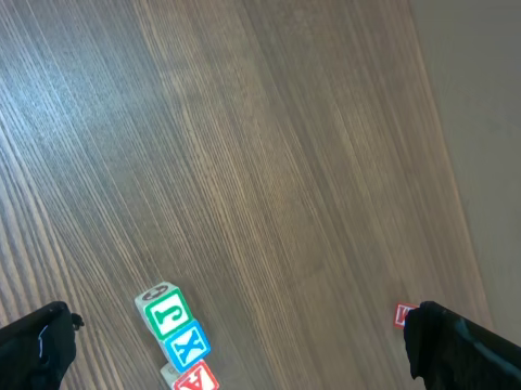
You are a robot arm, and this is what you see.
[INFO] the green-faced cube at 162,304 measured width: 3.2 centimeters
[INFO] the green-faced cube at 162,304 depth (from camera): 25.7 centimeters
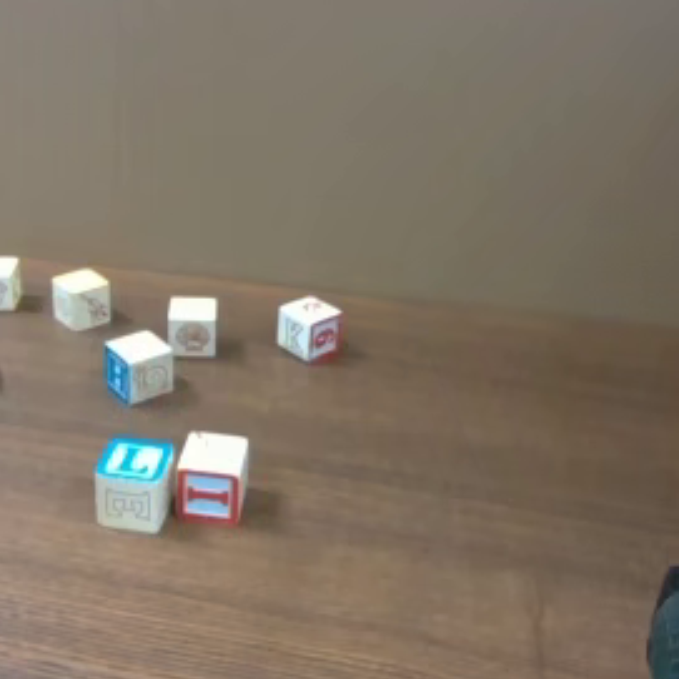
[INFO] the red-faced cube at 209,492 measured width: 3.1 centimeters
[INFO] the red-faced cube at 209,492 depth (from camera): 38.0 centimeters
